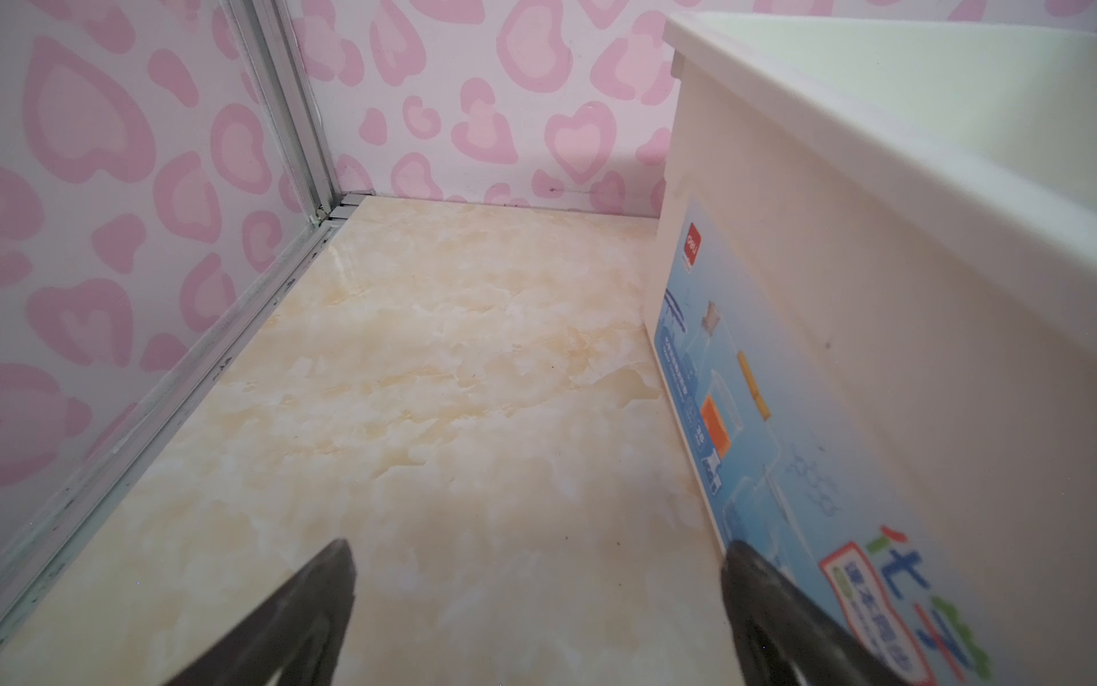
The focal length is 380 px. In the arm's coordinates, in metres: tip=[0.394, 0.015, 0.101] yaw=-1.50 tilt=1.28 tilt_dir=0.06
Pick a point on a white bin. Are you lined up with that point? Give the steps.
White bin: at (877, 291)
Going straight down, the gripper lands at: (521, 650)
Gap right in the picture ≈ 0.086 m
Gap up in the picture ≈ 0.044 m
Picture right, in the arm's axes = (cos(yaw), sin(yaw)) = (cos(-1.50), sin(-1.50)) = (0.071, -0.997)
Picture up, in the arm's axes = (-sin(yaw), cos(yaw)) = (0.997, 0.071)
Move = gap right · picture right + gap up · picture up = 0.086 · (0.071, -0.997) + 0.044 · (0.997, 0.071) = (0.050, -0.083) m
Goal = tip + move = (0.394, 0.015) + (0.050, -0.083) = (0.444, -0.068) m
Length of the move = √(0.050² + (-0.083)²) = 0.097 m
Lined up (within 0.02 m)? 0.097 ≥ 0.02, so no
